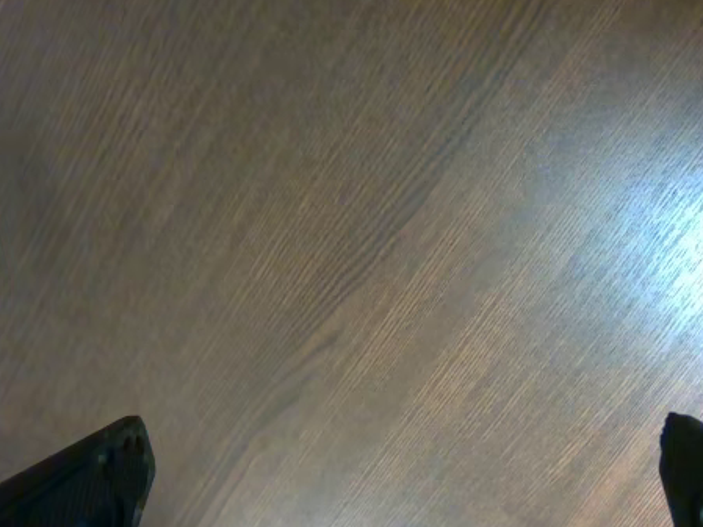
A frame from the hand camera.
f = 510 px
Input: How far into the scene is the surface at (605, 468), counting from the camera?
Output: 34.6 cm.
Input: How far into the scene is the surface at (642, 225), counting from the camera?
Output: 30.9 cm.
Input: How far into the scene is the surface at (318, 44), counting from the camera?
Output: 30.5 cm.
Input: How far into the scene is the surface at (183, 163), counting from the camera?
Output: 32.7 cm.
